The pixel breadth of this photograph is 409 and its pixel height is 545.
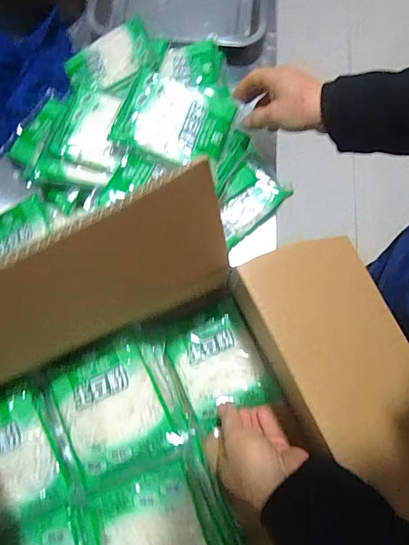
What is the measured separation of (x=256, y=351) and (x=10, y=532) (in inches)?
13.28

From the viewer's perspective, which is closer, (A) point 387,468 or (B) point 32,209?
(A) point 387,468

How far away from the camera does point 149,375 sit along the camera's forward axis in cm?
46.3

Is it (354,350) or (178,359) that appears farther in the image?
(178,359)

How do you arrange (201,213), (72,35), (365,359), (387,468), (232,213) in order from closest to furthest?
(387,468) < (365,359) < (201,213) < (232,213) < (72,35)

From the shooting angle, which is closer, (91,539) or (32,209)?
(91,539)

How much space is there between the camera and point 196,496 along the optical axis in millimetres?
442

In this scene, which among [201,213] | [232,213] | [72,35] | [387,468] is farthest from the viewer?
[72,35]

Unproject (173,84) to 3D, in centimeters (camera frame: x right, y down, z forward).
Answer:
(-4.4, -26.3, 52.5)

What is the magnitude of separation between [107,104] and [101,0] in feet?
0.869

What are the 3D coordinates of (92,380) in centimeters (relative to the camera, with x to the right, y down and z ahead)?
(-12.8, 12.2, 44.8)

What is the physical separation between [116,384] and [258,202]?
0.326 metres

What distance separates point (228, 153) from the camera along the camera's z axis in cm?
55.1

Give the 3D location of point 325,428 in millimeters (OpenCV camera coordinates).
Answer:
(113, 144, 370)

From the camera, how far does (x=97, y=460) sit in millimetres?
438

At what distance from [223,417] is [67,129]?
1.462ft

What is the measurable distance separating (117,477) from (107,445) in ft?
0.121

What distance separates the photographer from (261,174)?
57.3 cm

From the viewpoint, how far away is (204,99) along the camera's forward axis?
20.84 inches

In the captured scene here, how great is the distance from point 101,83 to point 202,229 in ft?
0.961

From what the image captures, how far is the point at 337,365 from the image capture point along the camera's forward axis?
1.309 feet

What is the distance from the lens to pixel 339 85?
17.44 inches

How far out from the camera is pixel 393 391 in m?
0.402
